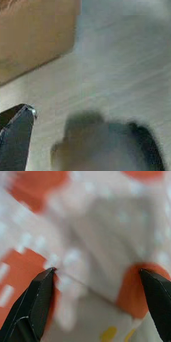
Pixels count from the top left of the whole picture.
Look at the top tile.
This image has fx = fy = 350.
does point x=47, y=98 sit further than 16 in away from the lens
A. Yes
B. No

A

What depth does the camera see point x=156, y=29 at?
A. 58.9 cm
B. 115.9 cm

A

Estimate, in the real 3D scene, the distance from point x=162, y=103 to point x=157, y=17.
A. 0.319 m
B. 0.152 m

B

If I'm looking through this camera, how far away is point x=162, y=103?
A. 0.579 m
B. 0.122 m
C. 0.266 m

A

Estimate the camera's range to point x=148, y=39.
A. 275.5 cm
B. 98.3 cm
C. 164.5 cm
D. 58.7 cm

D

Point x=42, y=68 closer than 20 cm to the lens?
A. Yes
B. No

B

